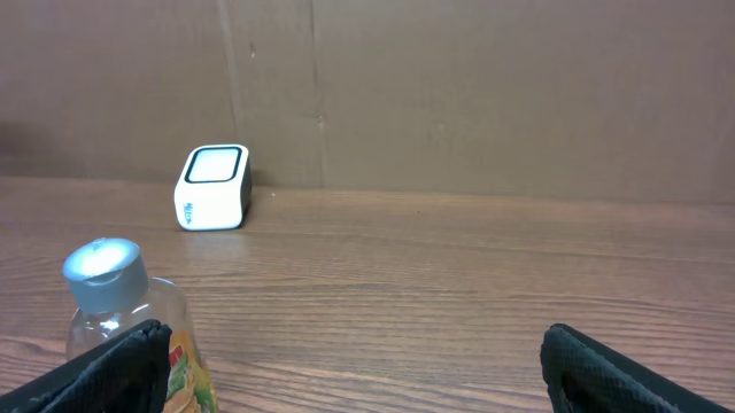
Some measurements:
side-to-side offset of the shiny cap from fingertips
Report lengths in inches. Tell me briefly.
Probably 5 inches left.
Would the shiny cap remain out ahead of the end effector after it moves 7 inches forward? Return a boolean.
false
